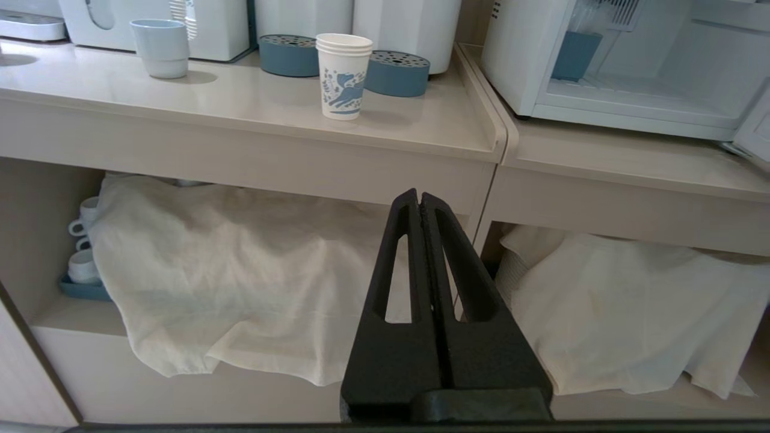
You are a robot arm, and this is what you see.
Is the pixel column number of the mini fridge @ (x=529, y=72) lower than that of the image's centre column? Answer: no
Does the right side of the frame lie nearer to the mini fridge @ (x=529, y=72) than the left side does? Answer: yes
